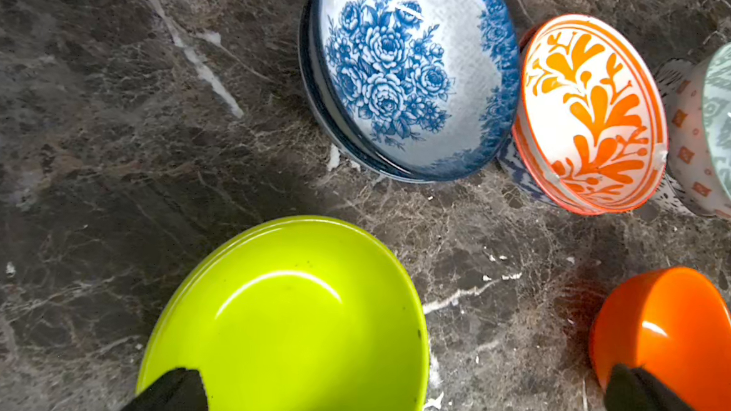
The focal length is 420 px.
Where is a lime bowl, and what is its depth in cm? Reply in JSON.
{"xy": [292, 318], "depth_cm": 20.4}
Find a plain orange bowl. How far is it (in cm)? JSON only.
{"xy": [663, 328], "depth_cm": 31.1}
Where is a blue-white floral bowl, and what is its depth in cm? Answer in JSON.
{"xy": [413, 33], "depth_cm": 24.1}
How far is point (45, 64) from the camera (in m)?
0.185
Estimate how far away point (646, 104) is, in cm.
27.8
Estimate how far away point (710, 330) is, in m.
0.295
